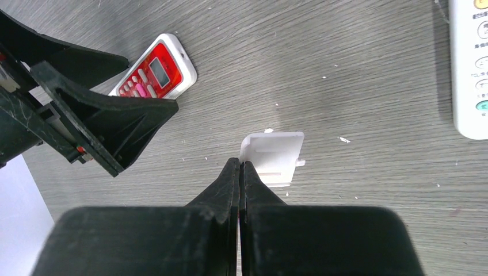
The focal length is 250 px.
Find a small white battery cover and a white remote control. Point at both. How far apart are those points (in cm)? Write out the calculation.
Small white battery cover: pixel (273, 158), depth ≈ 14.1 cm
White remote control: pixel (468, 69), depth ≈ 13.2 cm
Offset across the image ≈ 11.4 cm
Depth offset = 14.1 - 13.2 = 0.9 cm
Total distance = √(offset across the image² + depth offset²) = √(11.4² + 0.9²) = 11.4 cm
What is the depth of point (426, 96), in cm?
16.2
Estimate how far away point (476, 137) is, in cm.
14.0
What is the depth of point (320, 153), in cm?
20.9
